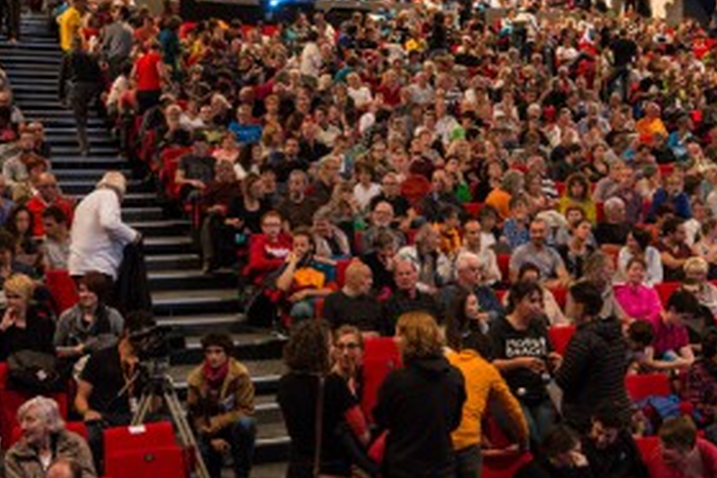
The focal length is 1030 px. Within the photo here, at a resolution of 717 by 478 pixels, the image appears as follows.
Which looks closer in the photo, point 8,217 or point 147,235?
point 8,217

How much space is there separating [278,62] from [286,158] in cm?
396

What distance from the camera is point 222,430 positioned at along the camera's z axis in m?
4.98

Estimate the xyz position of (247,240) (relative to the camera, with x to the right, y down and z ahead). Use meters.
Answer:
(-0.81, 0.01, 7.65)

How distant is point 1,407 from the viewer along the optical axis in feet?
16.6

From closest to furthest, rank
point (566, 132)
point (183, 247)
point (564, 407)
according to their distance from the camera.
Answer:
point (564, 407)
point (183, 247)
point (566, 132)

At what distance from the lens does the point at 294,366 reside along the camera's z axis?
400cm

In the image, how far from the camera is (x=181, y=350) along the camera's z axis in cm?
651

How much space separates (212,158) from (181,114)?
44.5 inches

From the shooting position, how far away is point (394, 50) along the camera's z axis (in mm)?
14082

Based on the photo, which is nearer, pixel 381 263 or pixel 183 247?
pixel 381 263

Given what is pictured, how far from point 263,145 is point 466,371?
496 cm

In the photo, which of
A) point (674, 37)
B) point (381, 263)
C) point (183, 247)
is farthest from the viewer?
point (674, 37)

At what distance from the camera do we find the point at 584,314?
16.8 ft

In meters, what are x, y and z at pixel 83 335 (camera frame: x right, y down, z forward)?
(-1.46, 0.51, 5.52)

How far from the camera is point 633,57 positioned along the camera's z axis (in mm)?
14783

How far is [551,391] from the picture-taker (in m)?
5.31

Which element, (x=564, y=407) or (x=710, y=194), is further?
(x=710, y=194)

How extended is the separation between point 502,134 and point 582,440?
246 inches

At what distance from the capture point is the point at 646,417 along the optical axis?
5587 mm

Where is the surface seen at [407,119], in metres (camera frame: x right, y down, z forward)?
(0.50, -1.22, 10.49)

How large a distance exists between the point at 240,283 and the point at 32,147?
7.49 feet

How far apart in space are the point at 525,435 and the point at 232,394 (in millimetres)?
1413
